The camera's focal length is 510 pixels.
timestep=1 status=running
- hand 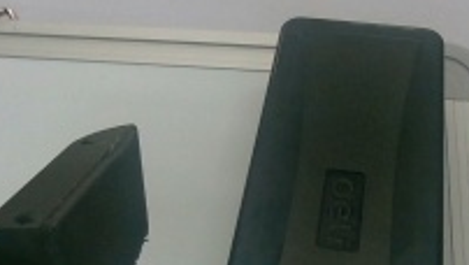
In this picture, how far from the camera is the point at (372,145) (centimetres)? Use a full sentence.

The distance from the camera to the point at (372,145) comes out to 13.1 cm.

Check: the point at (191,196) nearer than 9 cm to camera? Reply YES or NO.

NO

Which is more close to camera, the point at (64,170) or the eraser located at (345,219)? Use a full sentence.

Looking at the point at (64,170) and the eraser located at (345,219), what sits nearer the lens is the point at (64,170).

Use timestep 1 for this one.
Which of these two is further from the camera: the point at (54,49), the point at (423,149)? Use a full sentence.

From the camera's viewpoint, the farther of the point at (54,49) and the point at (423,149) is the point at (54,49).

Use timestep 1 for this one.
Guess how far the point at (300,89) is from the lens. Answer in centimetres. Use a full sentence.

Relative to the camera, the point at (300,89) sits at a depth of 14.4 cm.

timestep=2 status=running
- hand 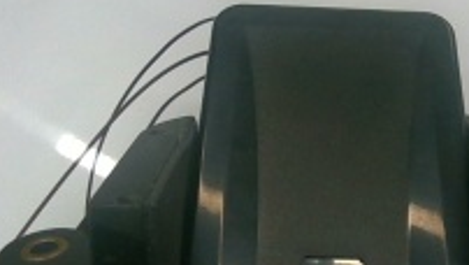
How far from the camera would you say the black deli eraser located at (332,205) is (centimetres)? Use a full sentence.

Measured from the camera, the black deli eraser located at (332,205) is 7.9 cm away.

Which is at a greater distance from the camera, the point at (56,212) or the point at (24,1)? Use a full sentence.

Ranking the point at (56,212) and the point at (24,1) by depth, the farther comes out as the point at (24,1).

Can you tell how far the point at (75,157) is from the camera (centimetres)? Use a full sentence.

Relative to the camera, the point at (75,157) sits at a depth of 14.2 cm.

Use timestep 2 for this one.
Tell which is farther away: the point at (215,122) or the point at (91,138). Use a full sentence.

Looking at the point at (215,122) and the point at (91,138), the one further back is the point at (91,138).

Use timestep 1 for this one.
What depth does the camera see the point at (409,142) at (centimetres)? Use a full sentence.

The distance from the camera to the point at (409,142) comes out to 13.0 cm.

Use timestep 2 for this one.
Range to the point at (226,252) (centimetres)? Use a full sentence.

The distance from the camera to the point at (226,252) comes out to 7.8 cm.

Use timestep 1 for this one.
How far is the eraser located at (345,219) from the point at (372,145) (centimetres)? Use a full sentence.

The eraser located at (345,219) and the point at (372,145) sit about 2.3 cm from each other.

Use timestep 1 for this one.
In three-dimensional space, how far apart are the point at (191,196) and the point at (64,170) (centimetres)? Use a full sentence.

The distance from the point at (191,196) to the point at (64,170) is 8.5 cm.

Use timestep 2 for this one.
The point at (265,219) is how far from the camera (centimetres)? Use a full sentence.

The distance between the lens and the point at (265,219) is 7.9 cm.

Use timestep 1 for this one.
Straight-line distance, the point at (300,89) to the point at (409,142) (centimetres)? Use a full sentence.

The real-world distance between the point at (300,89) and the point at (409,142) is approximately 3.4 cm.

